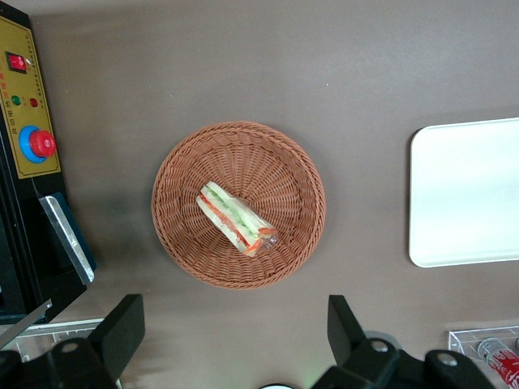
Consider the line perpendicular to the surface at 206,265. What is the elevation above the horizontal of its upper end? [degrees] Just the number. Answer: 36
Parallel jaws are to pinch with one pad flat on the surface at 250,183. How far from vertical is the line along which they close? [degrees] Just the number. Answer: 1
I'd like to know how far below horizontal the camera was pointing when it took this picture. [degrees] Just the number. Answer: 77
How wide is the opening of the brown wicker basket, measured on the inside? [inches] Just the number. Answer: 10.8
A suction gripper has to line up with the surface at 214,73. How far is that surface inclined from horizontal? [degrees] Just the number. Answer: 0
